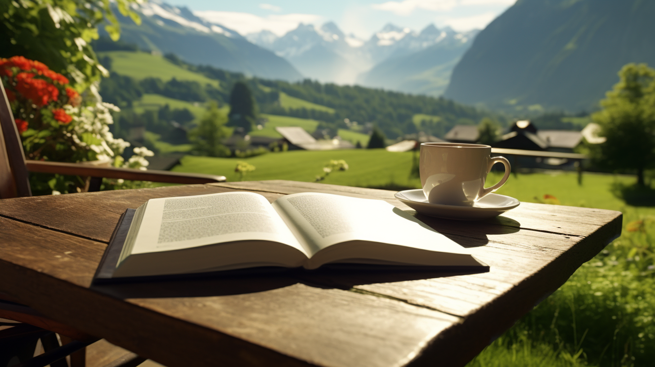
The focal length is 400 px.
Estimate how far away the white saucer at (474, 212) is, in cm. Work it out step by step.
Endpoints: (396, 198), (519, 204)
True span ≈ 23.8 cm
Span in the image = √((519 - 396)² + (204 - 198)²) = 123 px
Depth = focal length × true span / span in the image = 400 × 23.8 / 123 = 77.4 cm
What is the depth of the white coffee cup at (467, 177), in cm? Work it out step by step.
Endpoints: (419, 169), (510, 169)
True span ≈ 17.9 cm
Span in the image = 510 - 419 = 91 px
Depth = focal length × true span / span in the image = 400 × 17.9 / 91 = 78.7 cm
